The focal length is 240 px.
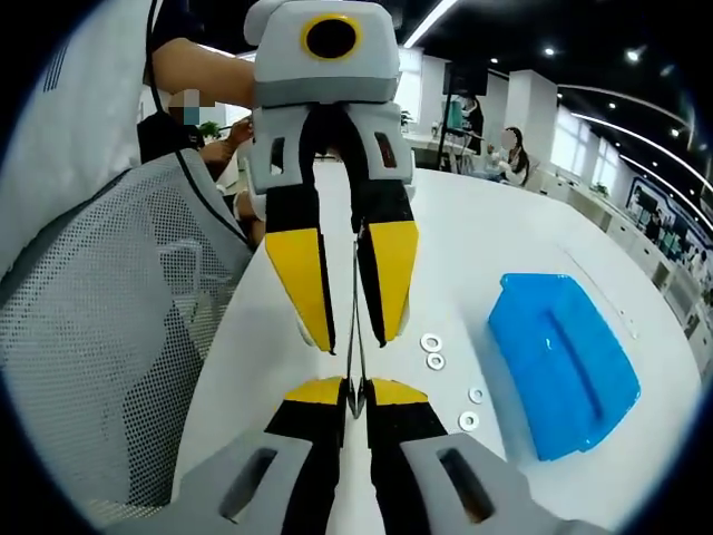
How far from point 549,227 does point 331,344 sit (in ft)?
2.087

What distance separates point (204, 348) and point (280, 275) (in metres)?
0.186

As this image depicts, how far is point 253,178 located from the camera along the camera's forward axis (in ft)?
0.295

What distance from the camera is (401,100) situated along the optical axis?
3322 mm

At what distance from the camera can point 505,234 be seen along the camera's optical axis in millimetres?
373

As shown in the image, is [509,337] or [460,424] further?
[509,337]

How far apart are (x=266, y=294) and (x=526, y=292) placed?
25.8 cm

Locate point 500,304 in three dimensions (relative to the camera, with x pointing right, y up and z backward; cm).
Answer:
(12.8, -2.9, -18.5)

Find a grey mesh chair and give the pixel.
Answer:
(135, 336)

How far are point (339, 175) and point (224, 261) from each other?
42.9 cm

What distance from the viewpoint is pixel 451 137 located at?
1826 mm

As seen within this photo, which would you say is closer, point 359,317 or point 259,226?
point 359,317

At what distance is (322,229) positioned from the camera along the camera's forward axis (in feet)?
1.092

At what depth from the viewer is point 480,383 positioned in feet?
0.502

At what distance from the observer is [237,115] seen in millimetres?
3292

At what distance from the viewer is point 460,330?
198 millimetres

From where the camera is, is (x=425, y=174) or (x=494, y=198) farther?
(x=425, y=174)

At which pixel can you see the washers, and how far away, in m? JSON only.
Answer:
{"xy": [431, 342], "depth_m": 0.187}

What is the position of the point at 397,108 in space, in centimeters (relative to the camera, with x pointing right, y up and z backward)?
(2.2, 9.5, -11.1)
